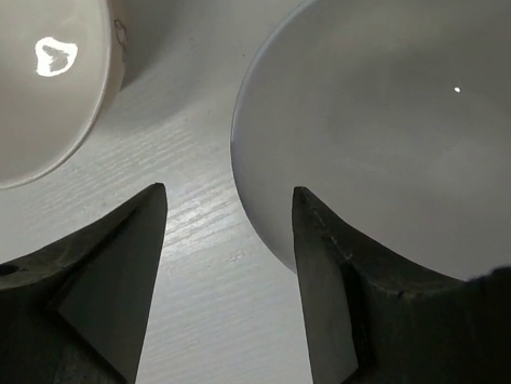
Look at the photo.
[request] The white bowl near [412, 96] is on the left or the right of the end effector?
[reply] right
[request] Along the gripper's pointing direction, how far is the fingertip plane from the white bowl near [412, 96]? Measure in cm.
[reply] 5.9
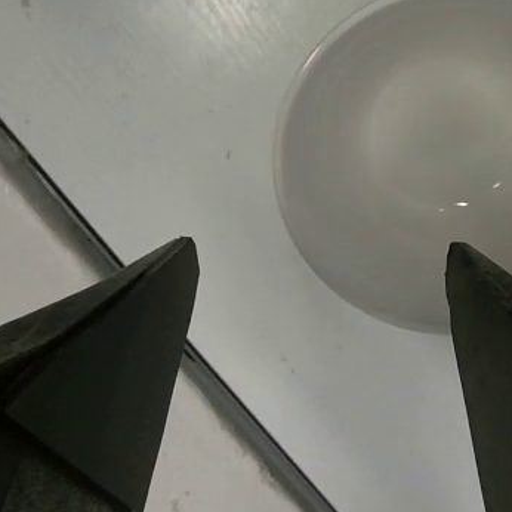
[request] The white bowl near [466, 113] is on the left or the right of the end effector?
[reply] right
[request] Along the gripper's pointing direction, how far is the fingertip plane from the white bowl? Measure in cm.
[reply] 8.9
